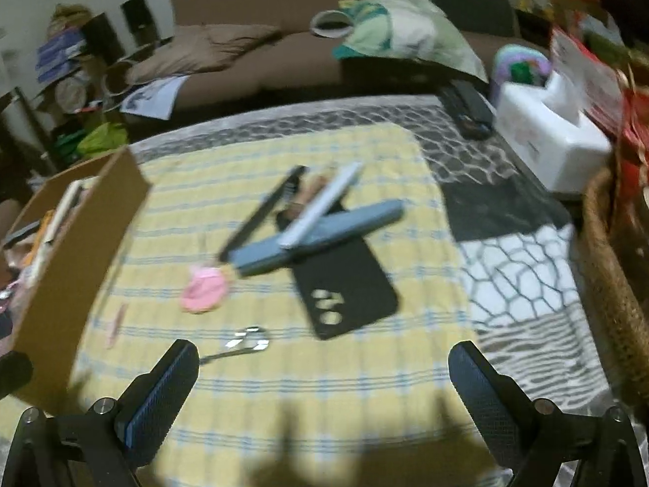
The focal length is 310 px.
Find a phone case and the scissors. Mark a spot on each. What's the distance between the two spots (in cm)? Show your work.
Phone case: pixel (346, 289), depth ≈ 26.3 cm
Scissors: pixel (242, 344), depth ≈ 24.3 cm
Offset across the image ≈ 9.9 cm
Depth offset = 26.3 - 24.3 = 2.0 cm
Total distance = √(offset across the image² + depth offset²) = √(9.9² + 2.0²) = 10.1 cm
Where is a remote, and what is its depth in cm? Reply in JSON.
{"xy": [467, 111], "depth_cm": 42.1}
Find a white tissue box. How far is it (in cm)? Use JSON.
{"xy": [549, 135], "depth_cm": 25.9}
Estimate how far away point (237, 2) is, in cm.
108.4
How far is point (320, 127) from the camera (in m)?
0.468
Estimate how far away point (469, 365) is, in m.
0.088
